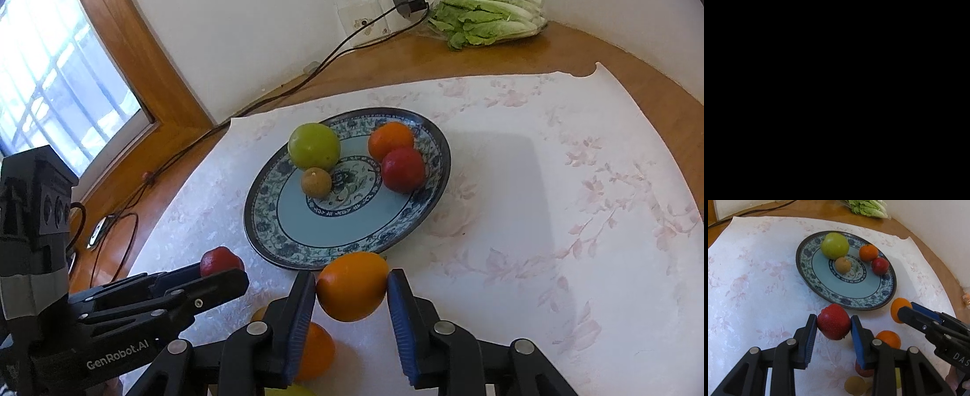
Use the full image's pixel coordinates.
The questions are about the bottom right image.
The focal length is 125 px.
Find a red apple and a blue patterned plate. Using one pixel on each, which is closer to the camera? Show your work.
Red apple: pixel (833, 322), depth ≈ 10.2 cm
Blue patterned plate: pixel (848, 287), depth ≈ 18.2 cm
Depths: 10.2 < 18.2
Closer: red apple
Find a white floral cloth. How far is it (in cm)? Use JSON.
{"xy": [746, 279], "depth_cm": 14.9}
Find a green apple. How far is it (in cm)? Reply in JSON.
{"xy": [834, 245], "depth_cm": 18.0}
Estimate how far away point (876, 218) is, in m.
0.441
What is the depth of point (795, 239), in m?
0.225
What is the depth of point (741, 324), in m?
0.115
